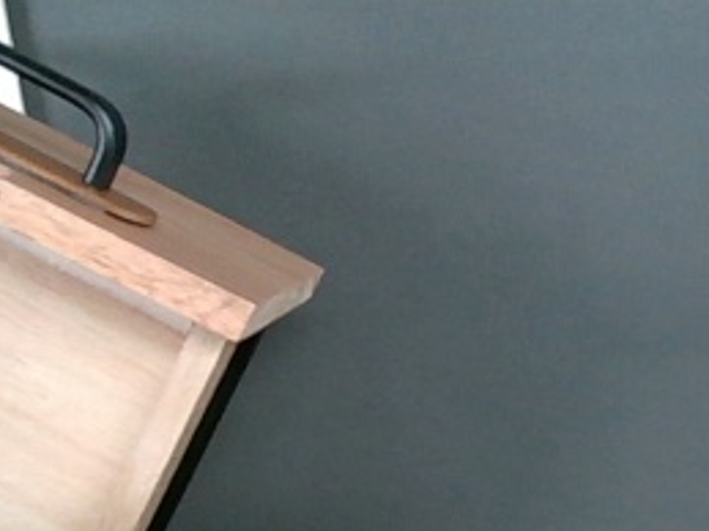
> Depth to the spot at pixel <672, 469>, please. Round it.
65 cm.
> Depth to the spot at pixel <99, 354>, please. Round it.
47 cm.
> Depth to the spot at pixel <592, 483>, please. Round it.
66 cm.
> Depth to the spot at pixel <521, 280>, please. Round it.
65 cm.
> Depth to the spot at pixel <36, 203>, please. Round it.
37 cm.
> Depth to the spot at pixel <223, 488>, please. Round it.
69 cm.
